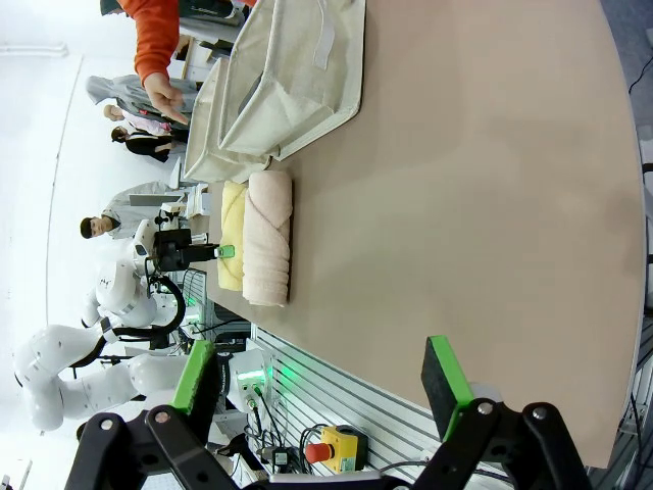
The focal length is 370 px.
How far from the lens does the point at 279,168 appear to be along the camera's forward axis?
66.8cm

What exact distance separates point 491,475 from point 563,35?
48.0 cm

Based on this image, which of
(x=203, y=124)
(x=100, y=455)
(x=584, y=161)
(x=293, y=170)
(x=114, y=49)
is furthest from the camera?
(x=114, y=49)

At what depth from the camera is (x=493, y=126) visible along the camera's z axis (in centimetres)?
26.9

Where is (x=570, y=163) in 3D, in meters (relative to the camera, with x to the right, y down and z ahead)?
(0.166, -0.060, 0.209)

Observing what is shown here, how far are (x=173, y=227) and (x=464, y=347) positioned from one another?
2.130 feet

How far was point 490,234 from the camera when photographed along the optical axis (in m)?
0.27

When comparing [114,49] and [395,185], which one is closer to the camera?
[395,185]

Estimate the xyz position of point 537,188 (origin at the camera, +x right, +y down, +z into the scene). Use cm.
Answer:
(15.1, -4.6, 23.4)

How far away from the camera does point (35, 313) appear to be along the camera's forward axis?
12.470 feet

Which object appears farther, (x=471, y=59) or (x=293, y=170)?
(x=293, y=170)

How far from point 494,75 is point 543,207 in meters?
0.12

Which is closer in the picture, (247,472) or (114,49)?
(247,472)

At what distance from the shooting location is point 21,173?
12.177ft

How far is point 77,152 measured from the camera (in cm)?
419.1

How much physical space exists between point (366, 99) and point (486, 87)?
0.601ft

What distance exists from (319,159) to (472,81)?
0.28m

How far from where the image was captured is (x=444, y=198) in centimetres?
31.5

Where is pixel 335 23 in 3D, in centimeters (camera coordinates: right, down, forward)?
(1.0, -30.6, 43.2)

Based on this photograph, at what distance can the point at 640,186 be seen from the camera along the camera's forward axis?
16.4 cm

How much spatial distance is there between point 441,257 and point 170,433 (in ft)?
0.90

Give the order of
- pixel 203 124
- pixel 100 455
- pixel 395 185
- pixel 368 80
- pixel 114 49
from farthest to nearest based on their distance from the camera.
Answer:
pixel 114 49 → pixel 203 124 → pixel 368 80 → pixel 395 185 → pixel 100 455

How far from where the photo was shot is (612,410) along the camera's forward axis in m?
0.17
